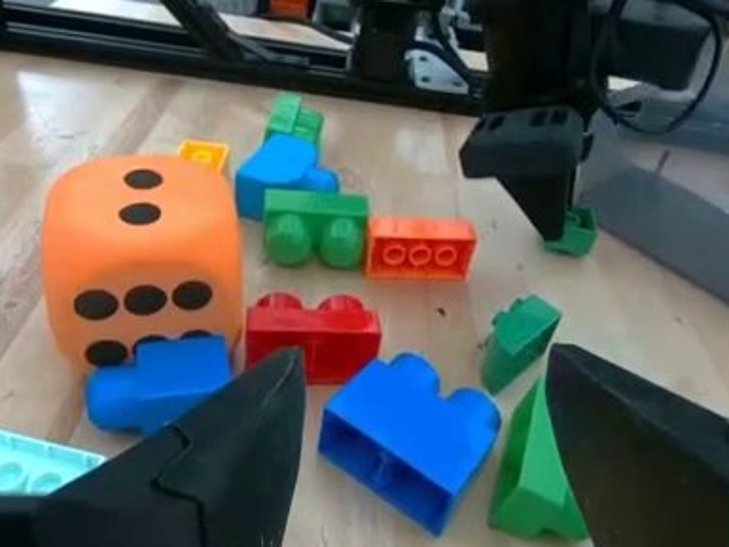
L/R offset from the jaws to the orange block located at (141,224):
Left: 4 in.
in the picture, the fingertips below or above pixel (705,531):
Above.
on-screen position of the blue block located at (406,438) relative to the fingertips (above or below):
Below.
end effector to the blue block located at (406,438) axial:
4 in.
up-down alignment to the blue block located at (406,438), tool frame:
Down: 4 in.
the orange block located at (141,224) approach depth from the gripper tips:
6 in.
